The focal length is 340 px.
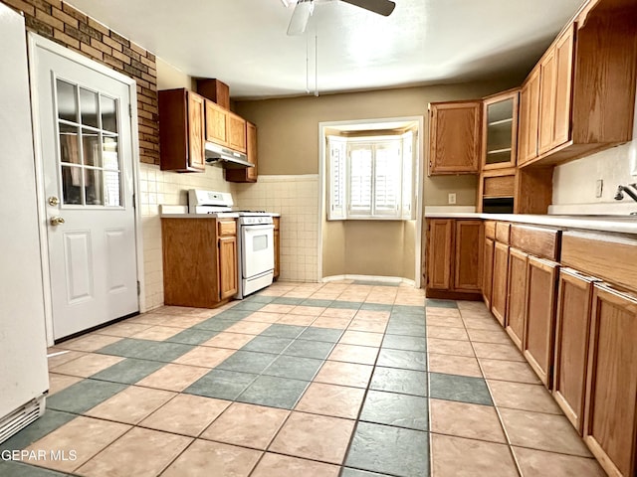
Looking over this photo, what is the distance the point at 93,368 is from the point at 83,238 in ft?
3.55

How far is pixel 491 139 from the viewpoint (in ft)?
12.2

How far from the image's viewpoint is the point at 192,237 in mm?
3383

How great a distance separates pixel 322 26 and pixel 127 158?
2.02 metres

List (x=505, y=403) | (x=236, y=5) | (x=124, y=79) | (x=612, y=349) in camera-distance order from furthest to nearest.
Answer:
(x=124, y=79)
(x=236, y=5)
(x=505, y=403)
(x=612, y=349)

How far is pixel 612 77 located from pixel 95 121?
12.1 ft

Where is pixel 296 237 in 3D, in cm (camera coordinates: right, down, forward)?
(-31, -2, 474)

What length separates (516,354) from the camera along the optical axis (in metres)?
2.25

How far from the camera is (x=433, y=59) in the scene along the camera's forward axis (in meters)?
3.40

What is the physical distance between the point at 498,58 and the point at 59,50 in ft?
12.4

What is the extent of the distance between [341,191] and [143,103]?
8.68 feet

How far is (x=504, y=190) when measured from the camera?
3.66 meters

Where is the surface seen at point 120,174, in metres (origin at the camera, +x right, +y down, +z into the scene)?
(-1.72, -0.56, 3.00)

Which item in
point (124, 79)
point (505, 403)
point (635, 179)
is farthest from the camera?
point (124, 79)

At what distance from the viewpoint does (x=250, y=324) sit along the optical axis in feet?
9.50

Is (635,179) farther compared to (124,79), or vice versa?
(124,79)

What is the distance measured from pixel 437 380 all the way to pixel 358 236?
3.20 meters

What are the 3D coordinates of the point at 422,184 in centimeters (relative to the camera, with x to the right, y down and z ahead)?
(129, -67, 425)

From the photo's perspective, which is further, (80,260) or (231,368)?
(80,260)

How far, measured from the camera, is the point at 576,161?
2770mm

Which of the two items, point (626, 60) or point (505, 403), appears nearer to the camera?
point (505, 403)

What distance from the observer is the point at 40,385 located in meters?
1.53

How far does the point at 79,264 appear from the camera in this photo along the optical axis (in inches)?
104
